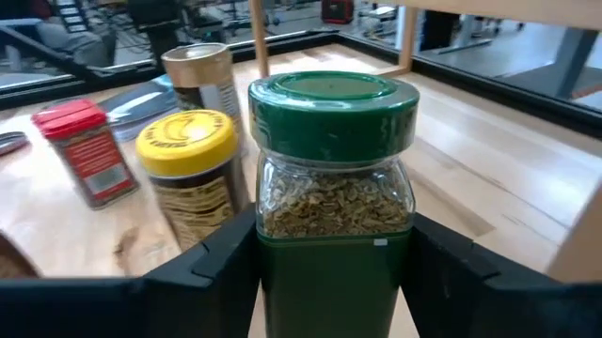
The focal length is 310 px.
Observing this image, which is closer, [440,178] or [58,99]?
[440,178]

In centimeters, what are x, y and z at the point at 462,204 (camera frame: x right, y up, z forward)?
(13.1, -2.9, 24.4)

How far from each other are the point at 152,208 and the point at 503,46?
3.613m

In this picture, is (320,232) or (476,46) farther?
(476,46)

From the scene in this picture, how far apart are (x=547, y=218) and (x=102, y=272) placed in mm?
325

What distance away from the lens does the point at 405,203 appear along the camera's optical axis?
0.246 ft

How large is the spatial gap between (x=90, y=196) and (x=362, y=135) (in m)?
0.287

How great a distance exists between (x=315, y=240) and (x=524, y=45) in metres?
3.755

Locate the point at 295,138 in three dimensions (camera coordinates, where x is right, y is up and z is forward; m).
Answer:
(-0.001, 0.007, 0.067)

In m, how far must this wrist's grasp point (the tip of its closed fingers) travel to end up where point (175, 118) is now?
0.102

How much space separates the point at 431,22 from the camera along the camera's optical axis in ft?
9.362

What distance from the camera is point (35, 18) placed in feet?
5.986

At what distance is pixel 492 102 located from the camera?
39.2 cm

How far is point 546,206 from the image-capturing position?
236 millimetres

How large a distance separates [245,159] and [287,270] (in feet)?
0.841

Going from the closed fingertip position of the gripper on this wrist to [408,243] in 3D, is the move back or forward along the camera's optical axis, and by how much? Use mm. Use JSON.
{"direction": "back", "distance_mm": 28}

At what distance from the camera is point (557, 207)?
9.22 inches

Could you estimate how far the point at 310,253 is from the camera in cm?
7.5

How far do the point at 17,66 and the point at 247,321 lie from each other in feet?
8.723

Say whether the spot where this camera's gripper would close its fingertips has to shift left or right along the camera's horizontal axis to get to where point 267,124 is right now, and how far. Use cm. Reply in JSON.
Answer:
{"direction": "left", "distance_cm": 1.8}

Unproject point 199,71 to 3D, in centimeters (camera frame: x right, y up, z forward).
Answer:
(-8.6, 8.3, 25.9)

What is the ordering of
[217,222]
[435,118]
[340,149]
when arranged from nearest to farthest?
[340,149], [217,222], [435,118]

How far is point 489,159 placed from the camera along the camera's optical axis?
291 mm

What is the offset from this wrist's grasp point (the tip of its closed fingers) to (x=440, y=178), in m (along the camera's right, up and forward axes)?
(0.116, 0.009, 0.163)

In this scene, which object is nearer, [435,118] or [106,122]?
[106,122]

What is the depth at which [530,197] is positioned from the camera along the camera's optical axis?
0.245 m

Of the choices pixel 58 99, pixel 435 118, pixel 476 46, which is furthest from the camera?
pixel 476 46
